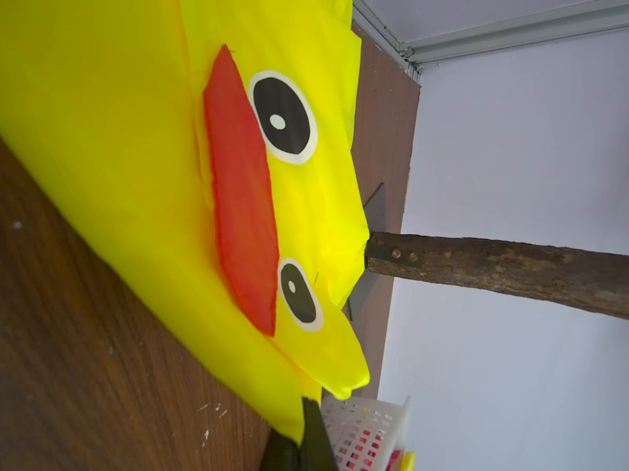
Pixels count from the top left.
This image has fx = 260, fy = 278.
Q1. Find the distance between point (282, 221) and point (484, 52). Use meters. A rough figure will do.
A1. My estimate is 0.48 meters.

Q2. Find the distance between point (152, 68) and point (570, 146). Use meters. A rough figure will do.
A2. My estimate is 0.56 meters.

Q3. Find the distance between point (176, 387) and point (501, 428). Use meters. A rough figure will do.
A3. My estimate is 0.66 meters.

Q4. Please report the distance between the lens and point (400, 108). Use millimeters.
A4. 434 millimeters or so.

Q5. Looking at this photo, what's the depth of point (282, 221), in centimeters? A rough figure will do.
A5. I'd say 19 centimeters.

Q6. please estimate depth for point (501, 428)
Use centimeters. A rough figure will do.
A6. 54 centimeters, roughly.

